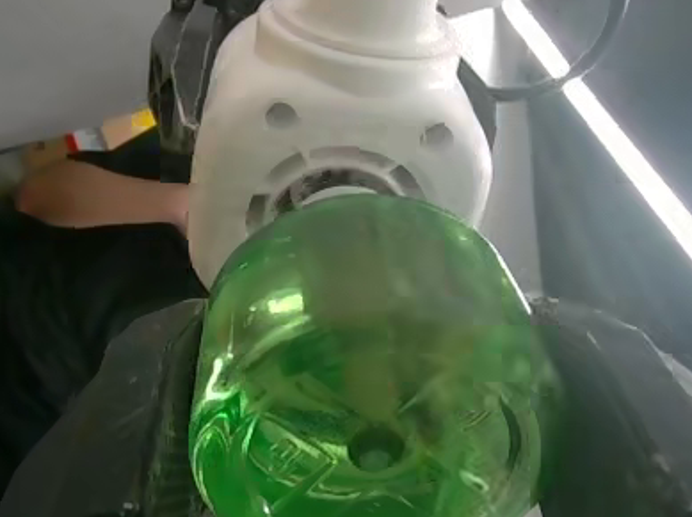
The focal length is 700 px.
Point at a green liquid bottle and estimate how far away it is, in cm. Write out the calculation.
Location: (376, 388)
Edge pixels: (199, 360), (548, 409)
Size in pixels = sqrt((548 - 199)**2 + (409 - 360)**2) = 352 px
Physical size ~ 3.9 cm
Depth = focal length * physical size / size in pixels = 700 * 3.9 / 352 = 7.8 cm
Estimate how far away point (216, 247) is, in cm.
13.3
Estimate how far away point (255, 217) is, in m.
0.129
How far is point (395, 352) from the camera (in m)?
0.073
